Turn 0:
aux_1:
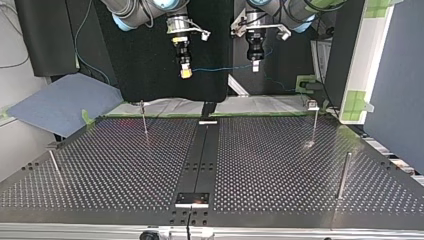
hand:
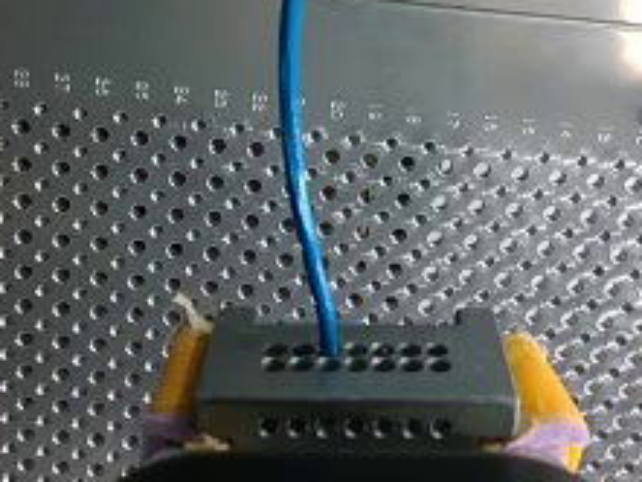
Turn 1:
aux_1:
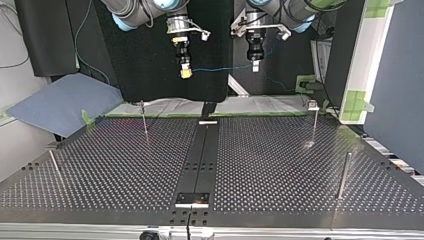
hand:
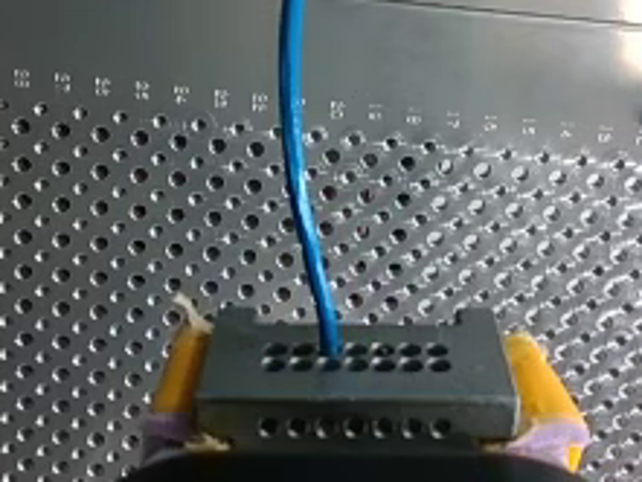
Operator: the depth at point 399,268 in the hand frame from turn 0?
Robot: Roughly 18.8 inches.
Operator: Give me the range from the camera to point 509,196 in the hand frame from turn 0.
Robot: Roughly 18.1 inches.
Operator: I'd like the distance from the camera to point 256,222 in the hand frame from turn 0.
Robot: Roughly 18.5 inches.
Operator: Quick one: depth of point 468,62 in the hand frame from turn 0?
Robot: Roughly 17.2 inches.
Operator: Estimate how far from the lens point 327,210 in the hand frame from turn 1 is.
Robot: Roughly 18.3 inches.
